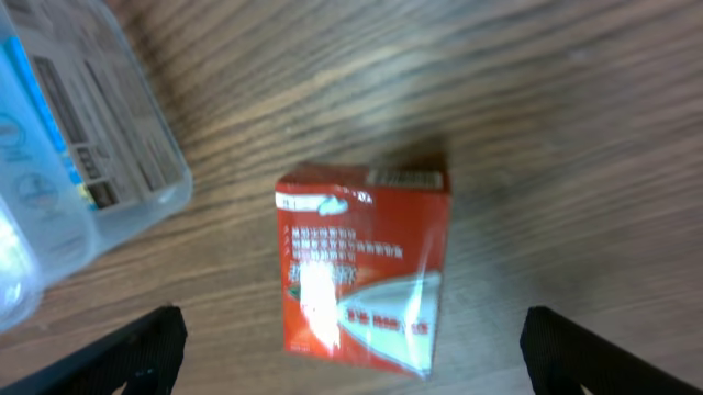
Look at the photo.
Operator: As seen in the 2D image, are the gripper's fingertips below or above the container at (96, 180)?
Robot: In the 2D image, the gripper's fingertips are below the container at (96, 180).
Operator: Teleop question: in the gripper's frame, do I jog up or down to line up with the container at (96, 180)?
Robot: Shift up.
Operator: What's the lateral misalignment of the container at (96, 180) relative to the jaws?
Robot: It's 0.093 metres left.
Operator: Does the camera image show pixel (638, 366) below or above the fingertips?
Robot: Pixel (638, 366) appears below the fingertips in the camera image.
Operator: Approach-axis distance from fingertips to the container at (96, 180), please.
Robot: 0.048 metres along the approach axis.
